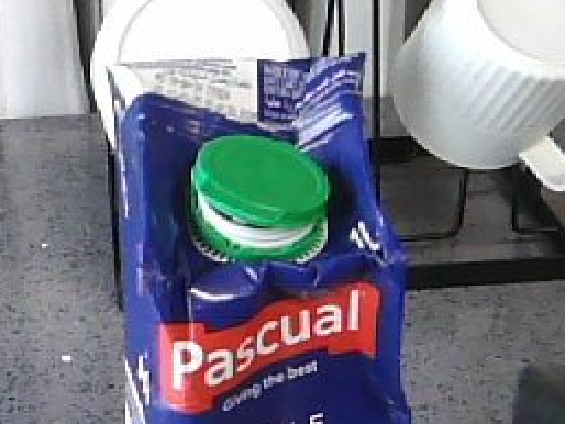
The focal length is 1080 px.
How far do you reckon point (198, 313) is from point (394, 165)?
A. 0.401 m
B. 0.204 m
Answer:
A.
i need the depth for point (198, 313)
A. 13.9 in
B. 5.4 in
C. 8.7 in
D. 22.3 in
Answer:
C.
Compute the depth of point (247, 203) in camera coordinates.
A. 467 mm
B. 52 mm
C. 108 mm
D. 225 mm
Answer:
D.
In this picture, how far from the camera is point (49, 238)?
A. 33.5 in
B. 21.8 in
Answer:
B.
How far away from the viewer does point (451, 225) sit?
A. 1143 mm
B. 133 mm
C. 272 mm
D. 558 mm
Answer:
D.
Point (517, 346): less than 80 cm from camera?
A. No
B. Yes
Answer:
B.
